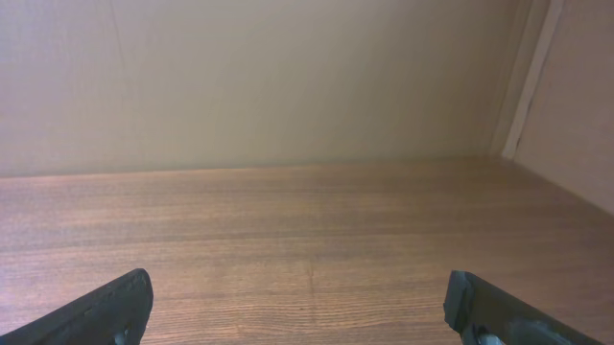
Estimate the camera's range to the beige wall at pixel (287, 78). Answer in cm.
roughly 57.9 cm
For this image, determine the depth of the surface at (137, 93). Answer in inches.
roughly 22.0 in
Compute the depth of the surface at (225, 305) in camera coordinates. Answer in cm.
roughly 31.7 cm
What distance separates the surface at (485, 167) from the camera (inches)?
roughly 24.8 in
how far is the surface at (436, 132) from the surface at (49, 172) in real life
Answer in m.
roughly 0.786 m
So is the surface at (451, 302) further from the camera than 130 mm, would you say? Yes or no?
no
